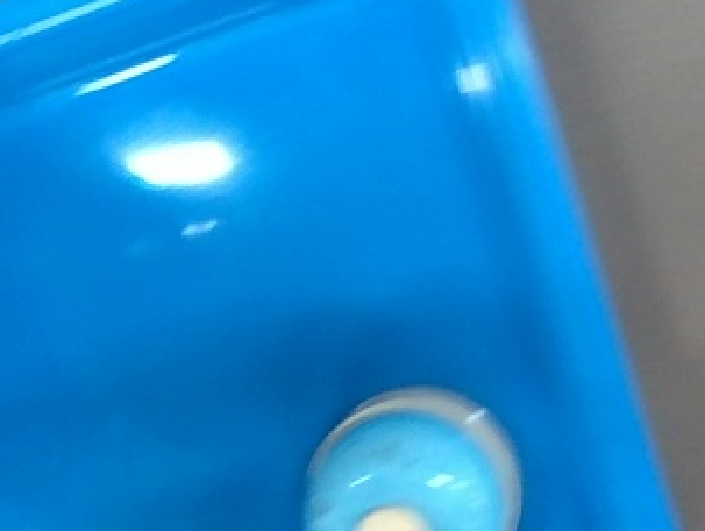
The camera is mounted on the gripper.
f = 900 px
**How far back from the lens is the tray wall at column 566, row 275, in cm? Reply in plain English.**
The estimated depth of the tray wall at column 566, row 275 from the camera is 24.3cm.

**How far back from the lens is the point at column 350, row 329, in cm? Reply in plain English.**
The estimated depth of the point at column 350, row 329 from the camera is 29.1cm.

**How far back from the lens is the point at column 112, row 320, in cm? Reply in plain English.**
The estimated depth of the point at column 112, row 320 from the camera is 31.2cm.

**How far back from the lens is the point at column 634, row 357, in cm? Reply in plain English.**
The estimated depth of the point at column 634, row 357 from the camera is 27.2cm.

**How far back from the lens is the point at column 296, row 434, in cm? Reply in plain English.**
The estimated depth of the point at column 296, row 434 from the camera is 30.1cm.

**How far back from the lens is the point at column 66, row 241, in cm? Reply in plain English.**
The estimated depth of the point at column 66, row 241 from the camera is 31.2cm.

